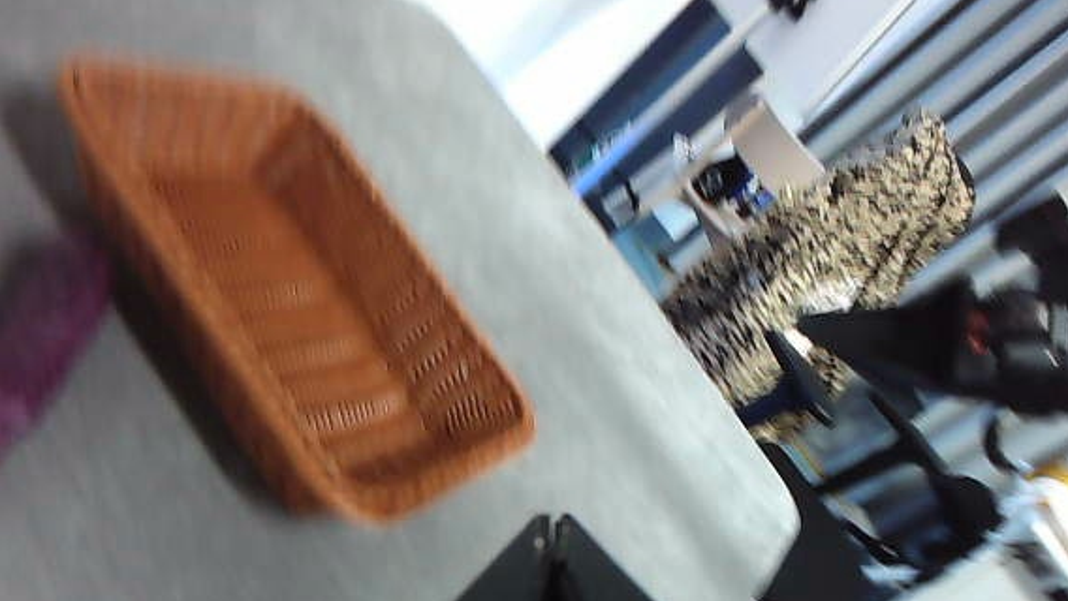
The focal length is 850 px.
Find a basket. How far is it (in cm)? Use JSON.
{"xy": [284, 286], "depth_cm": 53.1}
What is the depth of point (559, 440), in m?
0.67
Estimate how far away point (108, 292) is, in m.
0.41
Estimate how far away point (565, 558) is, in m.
0.11
